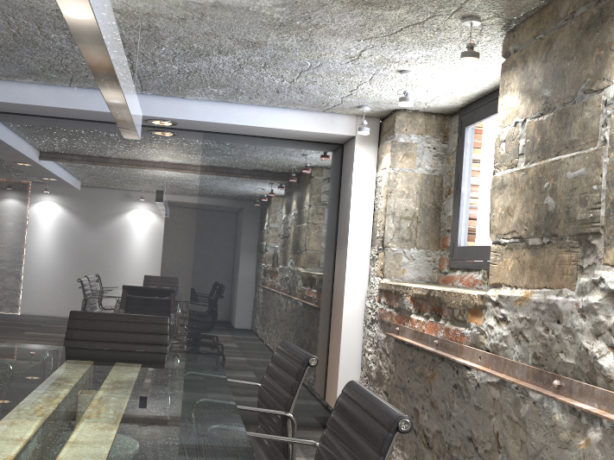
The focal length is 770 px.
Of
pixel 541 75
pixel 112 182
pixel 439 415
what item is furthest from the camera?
pixel 112 182

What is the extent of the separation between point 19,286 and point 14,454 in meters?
3.83

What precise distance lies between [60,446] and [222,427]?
17.5 inches

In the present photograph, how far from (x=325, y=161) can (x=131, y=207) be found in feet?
4.59

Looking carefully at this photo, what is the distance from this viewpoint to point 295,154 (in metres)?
5.41

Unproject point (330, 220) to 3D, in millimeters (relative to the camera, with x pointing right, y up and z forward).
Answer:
(164, 67, 5435)

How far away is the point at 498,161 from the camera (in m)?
3.13

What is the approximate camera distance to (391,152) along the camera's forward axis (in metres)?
4.81

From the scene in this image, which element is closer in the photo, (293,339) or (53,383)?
(53,383)

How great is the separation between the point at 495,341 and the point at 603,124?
3.20 ft

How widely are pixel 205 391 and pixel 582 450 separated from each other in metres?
1.16

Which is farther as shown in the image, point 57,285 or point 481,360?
point 57,285

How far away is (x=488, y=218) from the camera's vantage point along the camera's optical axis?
4.20 metres

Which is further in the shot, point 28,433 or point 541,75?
point 541,75

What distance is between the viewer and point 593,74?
8.03 feet

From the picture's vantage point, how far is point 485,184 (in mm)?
4272

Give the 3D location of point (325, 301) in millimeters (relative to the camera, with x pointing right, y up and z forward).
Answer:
(133, -506, 5413)

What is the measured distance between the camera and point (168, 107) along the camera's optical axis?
16.1 feet

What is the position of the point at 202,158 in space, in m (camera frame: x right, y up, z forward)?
(-0.73, 0.50, 5.31)

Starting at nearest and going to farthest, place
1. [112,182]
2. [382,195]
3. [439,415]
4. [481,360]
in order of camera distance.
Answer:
[481,360] < [439,415] < [382,195] < [112,182]

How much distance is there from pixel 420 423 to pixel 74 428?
2.32 metres

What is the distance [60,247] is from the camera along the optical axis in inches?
203

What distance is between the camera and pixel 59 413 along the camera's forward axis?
6.32ft
